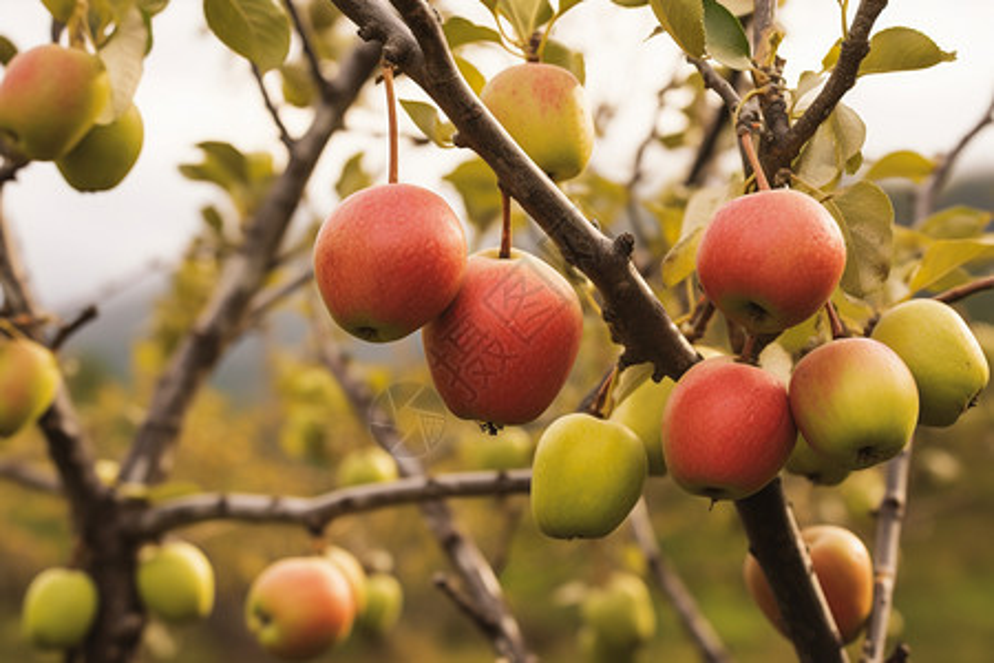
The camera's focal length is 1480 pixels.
Input: I need the length of the apple stem near x=392, y=122.
1: 2.4 centimeters
2: 4.8 centimeters
Output: 2: 4.8 centimeters
Input: What width must the gripper clear to close on the apple near x=504, y=339?
1: 23.2 centimeters
2: 3.9 centimeters
3: 12.8 centimeters
4: 7.0 centimeters
Output: 4: 7.0 centimeters
Input: What's the minimum gripper opening that fits around the apple stem near x=392, y=122? (Unit: cm)
Output: 0.4 centimeters
